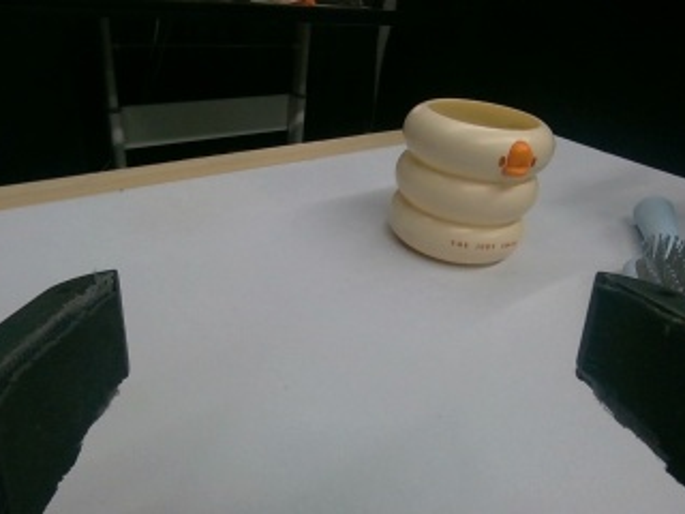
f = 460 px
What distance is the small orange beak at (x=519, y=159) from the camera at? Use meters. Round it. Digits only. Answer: 0.29
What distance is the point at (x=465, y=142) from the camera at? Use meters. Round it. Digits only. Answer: 0.30
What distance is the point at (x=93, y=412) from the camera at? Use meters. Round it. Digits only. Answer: 0.07
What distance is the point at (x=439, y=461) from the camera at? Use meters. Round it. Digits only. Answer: 0.20
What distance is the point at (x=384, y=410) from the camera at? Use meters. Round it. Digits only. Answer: 0.22
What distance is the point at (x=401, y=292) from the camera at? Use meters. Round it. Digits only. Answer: 0.30
